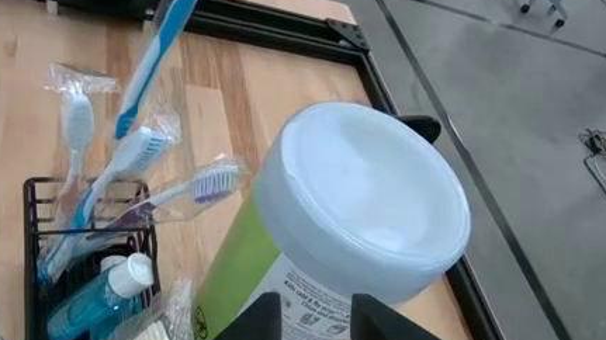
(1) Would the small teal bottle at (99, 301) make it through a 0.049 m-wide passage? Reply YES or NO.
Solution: YES
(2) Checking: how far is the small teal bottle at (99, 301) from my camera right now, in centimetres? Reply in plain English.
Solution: Measured from the camera, the small teal bottle at (99, 301) is 28.7 cm away.
